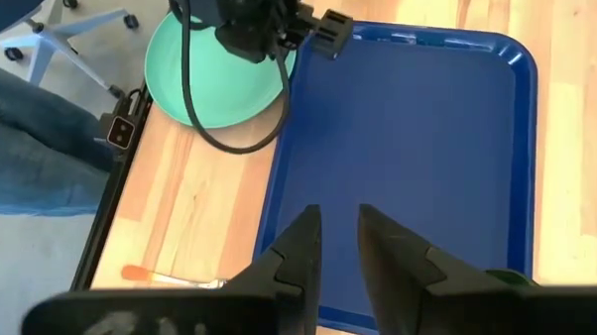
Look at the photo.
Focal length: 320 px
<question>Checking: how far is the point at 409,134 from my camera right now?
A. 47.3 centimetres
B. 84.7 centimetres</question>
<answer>A.</answer>
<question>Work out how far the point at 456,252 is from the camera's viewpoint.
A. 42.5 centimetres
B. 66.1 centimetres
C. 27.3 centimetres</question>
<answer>A.</answer>
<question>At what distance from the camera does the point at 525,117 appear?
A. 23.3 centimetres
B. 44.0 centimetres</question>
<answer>B.</answer>
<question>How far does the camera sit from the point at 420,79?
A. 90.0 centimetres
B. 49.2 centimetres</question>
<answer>B.</answer>
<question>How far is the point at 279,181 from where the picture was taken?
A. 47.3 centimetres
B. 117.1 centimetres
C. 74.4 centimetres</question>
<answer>A.</answer>
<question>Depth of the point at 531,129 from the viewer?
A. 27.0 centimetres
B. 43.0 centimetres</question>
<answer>B.</answer>
